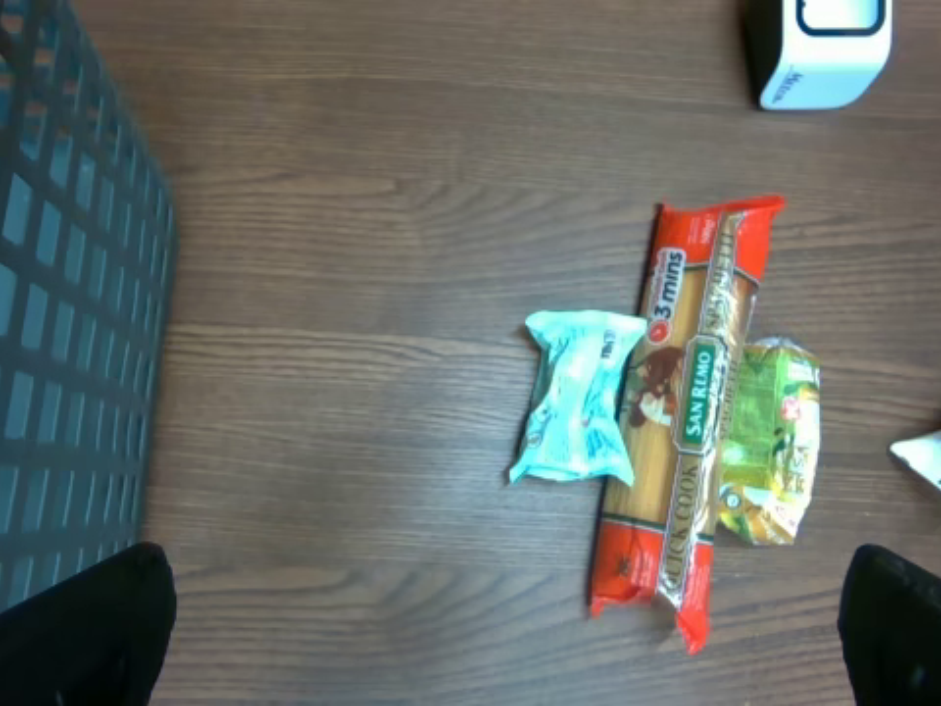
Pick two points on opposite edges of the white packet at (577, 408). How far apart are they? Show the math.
Actual size ~ 11.5 cm
Edges: (571, 478), (586, 312)
Size in the image = sqrt((586 - 571)**2 + (478 - 312)**2) = 167 px
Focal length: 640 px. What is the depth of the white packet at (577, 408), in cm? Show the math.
Distance = focal length * actual size / size in the image = 640 * 11.5 / 167 = 44.1 cm
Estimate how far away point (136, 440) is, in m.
0.394
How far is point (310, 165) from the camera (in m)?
0.487
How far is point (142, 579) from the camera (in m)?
0.089
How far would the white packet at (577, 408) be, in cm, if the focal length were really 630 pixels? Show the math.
Distance = focal length * actual size / size in the image = 630 * 11.5 / 167 = 43.4 cm
